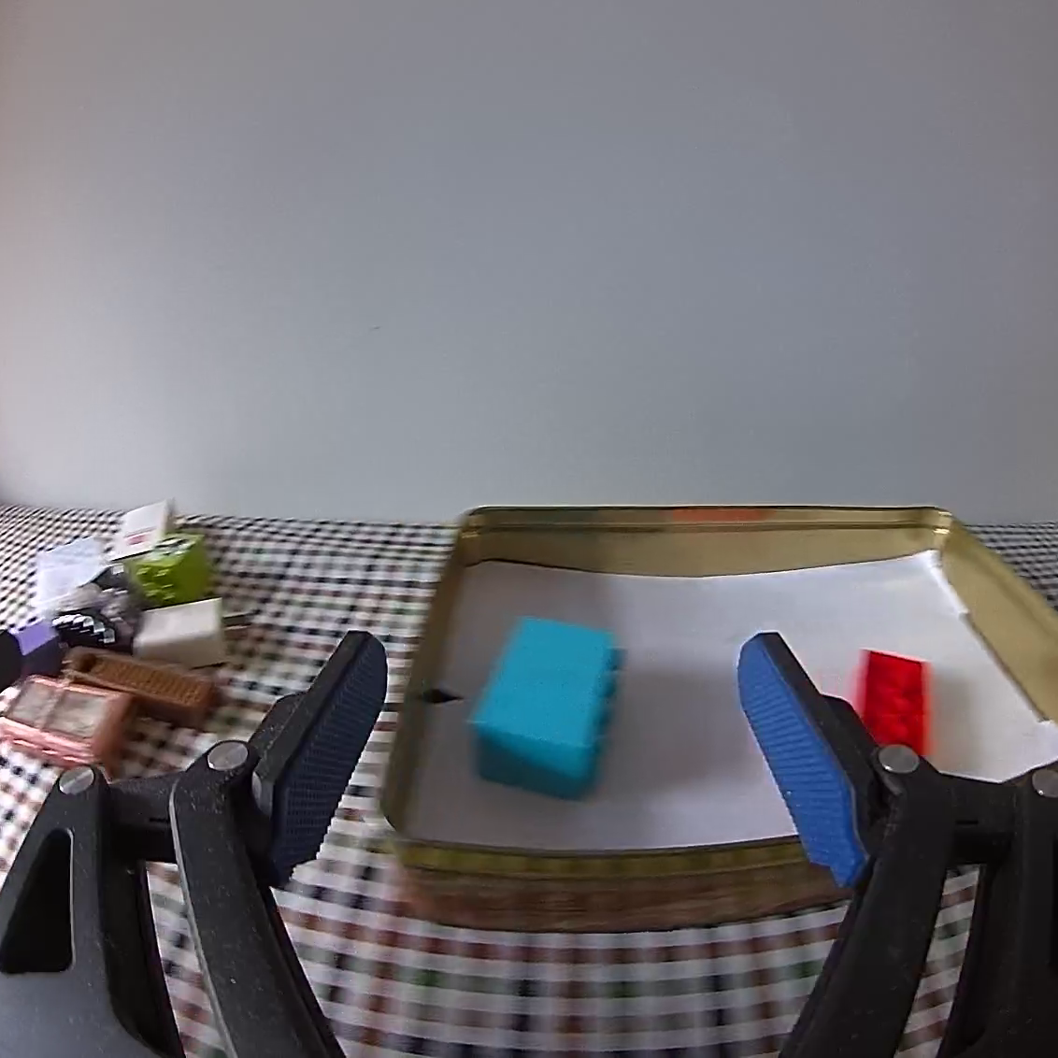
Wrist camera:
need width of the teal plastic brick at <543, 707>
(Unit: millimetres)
Probably around 44 mm.
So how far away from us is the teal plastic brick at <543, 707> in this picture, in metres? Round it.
Its depth is about 0.18 m.
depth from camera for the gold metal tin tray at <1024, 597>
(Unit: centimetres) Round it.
I'd estimate 21 cm.
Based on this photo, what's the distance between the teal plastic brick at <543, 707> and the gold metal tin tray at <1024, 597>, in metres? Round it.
They're about 0.24 m apart.
